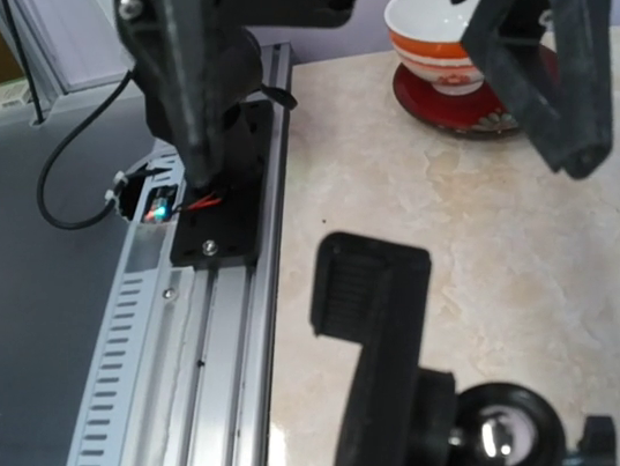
- lens-to-pixel <30, 155> distance: 60.6 cm
- distance to pixel <465, 268> minus distance to pixel <583, 145>: 27.1 cm
- estimated depth of pixel <567, 280>: 37.5 cm
- viewer distance to pixel <598, 80>: 12.5 cm
- further back: pixel <426, 69> or pixel <9, 8>: pixel <9, 8>
- Euclidean distance pixel <567, 280> to pixel <9, 8>: 58.2 cm
